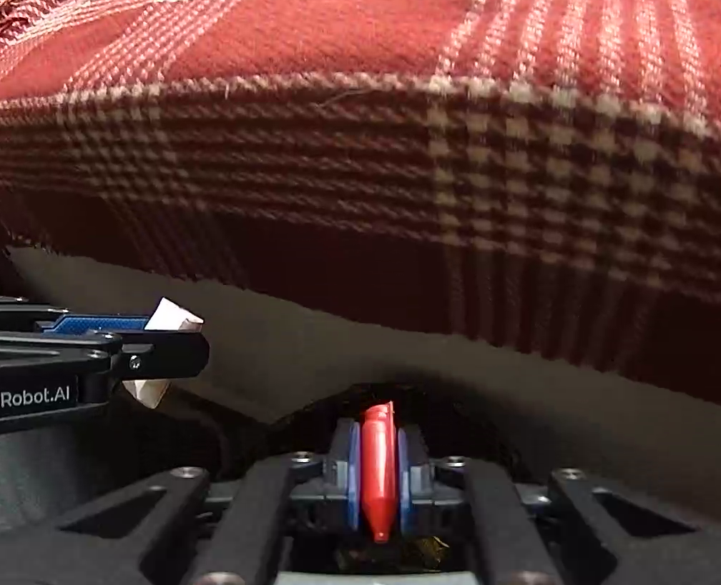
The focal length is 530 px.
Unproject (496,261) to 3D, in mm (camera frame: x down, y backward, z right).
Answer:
(-12, -205, 54)

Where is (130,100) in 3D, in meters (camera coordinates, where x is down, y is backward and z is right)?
(-0.088, -0.217, -0.106)

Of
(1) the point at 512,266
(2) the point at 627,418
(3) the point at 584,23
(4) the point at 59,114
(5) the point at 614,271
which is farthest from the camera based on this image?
(2) the point at 627,418

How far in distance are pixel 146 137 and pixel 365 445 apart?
0.597ft

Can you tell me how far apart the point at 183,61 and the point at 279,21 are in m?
0.045

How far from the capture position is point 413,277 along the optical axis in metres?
0.235

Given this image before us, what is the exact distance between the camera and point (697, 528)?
2.42 inches

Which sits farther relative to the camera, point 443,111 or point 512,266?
point 512,266

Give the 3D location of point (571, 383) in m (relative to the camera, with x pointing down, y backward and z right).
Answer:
(0.061, -0.338, 0.143)

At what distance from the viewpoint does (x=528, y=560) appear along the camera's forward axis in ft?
0.199

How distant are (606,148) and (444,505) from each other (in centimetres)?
11.3

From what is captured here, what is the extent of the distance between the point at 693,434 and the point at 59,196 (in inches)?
18.41

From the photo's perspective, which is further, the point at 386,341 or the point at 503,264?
the point at 386,341

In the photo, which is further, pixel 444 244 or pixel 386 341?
pixel 386 341

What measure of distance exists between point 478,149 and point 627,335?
0.104 metres

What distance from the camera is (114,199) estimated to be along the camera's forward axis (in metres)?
0.286

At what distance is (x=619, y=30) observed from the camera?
0.149 metres

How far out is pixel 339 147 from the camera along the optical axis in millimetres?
190

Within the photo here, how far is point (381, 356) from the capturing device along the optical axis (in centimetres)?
43.0

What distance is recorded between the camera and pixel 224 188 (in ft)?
0.781

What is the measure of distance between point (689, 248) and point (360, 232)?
0.429 ft

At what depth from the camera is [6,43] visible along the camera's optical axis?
0.359 metres

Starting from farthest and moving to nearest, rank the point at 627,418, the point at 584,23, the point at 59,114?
the point at 627,418 → the point at 59,114 → the point at 584,23
